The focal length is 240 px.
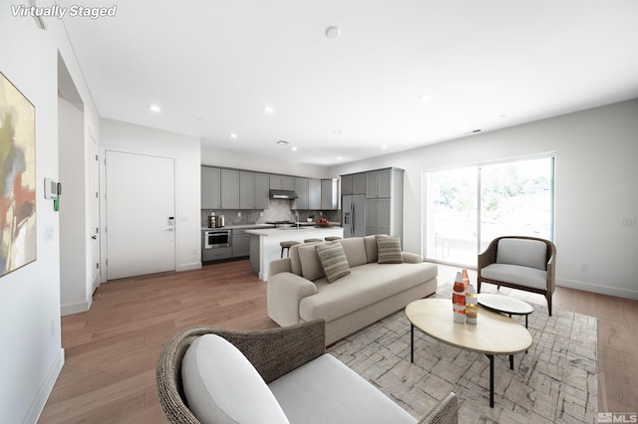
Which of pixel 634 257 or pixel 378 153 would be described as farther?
pixel 378 153

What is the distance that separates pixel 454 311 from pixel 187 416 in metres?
2.04

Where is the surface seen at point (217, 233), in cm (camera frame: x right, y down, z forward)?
(-237, 50, 550)

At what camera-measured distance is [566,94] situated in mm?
3139

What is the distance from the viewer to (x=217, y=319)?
2736mm

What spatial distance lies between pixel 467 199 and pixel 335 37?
14.9ft

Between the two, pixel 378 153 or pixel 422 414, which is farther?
pixel 378 153

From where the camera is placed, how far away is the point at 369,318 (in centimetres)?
253

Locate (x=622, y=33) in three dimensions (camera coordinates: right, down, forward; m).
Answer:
(2.66, -1.57, 2.06)

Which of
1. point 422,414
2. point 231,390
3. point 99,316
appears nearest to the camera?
point 231,390

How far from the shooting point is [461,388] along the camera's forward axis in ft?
5.63

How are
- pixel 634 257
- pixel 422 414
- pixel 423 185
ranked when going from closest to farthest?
pixel 422 414 < pixel 634 257 < pixel 423 185

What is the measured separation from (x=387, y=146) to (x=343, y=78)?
3.31 meters

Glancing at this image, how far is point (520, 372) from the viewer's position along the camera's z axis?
6.13ft

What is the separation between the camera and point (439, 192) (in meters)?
5.67

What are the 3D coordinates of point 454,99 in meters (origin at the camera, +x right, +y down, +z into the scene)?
(1.87, -1.56, 3.25)

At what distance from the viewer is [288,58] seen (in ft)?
7.88

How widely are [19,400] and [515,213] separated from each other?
6.41m

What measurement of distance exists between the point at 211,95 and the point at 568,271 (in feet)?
20.1

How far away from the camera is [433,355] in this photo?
2.08 meters

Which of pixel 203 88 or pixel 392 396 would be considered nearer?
pixel 392 396

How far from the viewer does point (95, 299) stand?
331cm

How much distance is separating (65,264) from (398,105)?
15.8ft
